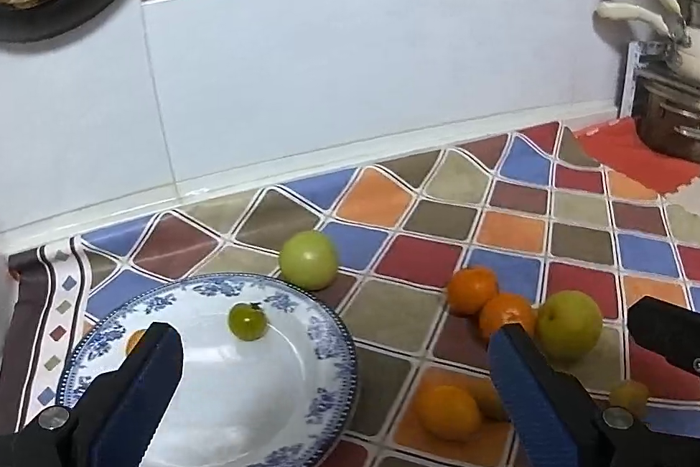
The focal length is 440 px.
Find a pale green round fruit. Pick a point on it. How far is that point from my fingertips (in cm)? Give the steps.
Where the fingertips would meet: at (334, 324), depth ≈ 13.1 cm
Pale green round fruit: at (310, 264), depth ≈ 35.1 cm
Forward = object depth − fingertip depth = 35.1 − 13.1 = 22.0 cm
Right of the fingertips ≈ -2.0 cm
Down from the fingertips ≈ 0.9 cm
Distance = √(forward² + right² + down²) = √(22.0² + (-2.0)² + 0.9²) = 22.1 cm
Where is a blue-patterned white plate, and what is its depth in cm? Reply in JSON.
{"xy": [254, 413], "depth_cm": 25.8}
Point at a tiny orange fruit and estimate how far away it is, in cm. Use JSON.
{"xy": [505, 310], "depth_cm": 28.3}
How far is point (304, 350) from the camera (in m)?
0.302
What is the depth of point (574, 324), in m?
0.257
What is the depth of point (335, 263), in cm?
36.5
